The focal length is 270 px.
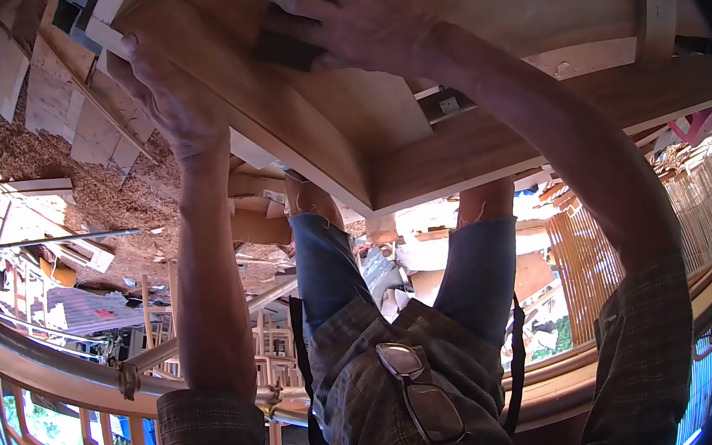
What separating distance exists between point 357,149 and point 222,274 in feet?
0.745

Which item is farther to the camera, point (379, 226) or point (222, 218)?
point (379, 226)

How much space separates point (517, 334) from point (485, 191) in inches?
9.12

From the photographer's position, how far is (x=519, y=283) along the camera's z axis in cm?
246.0

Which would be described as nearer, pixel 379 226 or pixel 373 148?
pixel 373 148

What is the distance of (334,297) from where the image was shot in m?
0.406

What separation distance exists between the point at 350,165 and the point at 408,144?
0.278 feet

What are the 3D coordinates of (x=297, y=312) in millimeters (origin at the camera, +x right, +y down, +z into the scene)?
(-94, 145, 411)

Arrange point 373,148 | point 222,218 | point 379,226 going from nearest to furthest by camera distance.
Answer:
point 222,218, point 373,148, point 379,226

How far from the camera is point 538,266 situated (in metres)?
2.277

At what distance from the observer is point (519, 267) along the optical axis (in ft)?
8.549

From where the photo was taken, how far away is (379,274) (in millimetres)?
2474

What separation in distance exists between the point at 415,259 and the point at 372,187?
2.014 m

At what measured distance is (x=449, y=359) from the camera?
0.316 m

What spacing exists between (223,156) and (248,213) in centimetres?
103.2

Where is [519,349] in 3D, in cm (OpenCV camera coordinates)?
(25.1, 19.2, 32.3)

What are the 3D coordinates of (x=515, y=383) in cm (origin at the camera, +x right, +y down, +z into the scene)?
(24.6, 24.3, 30.3)

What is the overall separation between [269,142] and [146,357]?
2.016ft

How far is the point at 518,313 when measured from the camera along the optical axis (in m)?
0.363

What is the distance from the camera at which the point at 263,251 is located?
1778 millimetres

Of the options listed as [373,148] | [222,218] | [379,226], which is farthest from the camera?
[379,226]

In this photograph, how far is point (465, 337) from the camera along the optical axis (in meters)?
0.345
